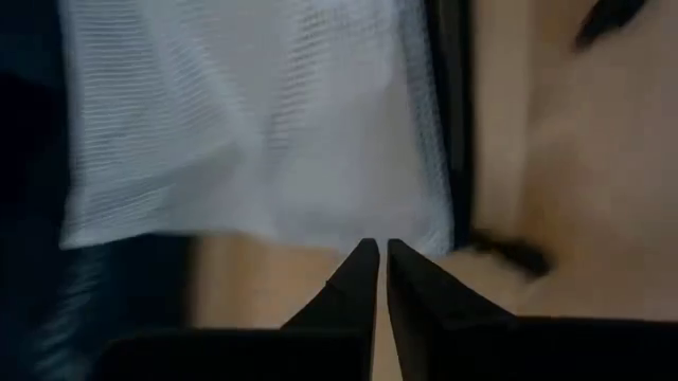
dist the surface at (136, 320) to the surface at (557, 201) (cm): 24.7
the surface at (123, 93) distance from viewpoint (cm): 21.0
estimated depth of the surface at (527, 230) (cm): 15.1
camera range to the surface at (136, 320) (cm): 21.7
